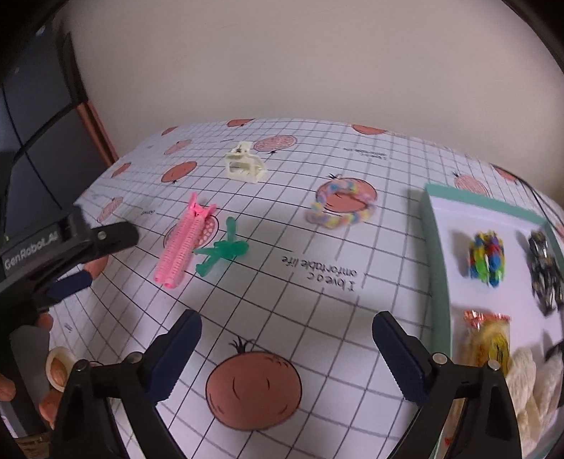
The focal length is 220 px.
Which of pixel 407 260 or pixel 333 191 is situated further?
pixel 333 191

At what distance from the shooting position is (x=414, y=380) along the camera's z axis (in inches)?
2.17

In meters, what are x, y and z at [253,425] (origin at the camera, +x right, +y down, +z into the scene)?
(-0.020, 0.131, 0.104)

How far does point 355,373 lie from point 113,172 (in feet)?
2.300

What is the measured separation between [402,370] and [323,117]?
464 millimetres

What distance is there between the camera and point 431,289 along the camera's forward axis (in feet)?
0.489

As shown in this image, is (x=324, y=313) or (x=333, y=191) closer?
(x=324, y=313)

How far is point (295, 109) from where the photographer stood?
17.26 inches

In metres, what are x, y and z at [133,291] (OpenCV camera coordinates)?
(-0.165, 0.065, 0.195)

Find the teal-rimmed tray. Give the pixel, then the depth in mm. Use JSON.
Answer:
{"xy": [437, 253], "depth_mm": 148}

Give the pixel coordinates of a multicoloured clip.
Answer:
[485, 258]

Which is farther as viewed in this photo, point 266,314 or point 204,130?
point 204,130

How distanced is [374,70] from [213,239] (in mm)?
412

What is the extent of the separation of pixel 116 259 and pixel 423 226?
1.227 feet

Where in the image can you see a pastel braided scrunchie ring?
(339,204)

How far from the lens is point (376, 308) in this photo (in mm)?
150

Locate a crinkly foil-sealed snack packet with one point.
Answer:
(489,341)

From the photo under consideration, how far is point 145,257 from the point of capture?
22.7 cm

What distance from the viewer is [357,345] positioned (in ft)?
0.439

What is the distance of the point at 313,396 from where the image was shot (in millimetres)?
114

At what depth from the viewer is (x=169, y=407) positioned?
11.3cm
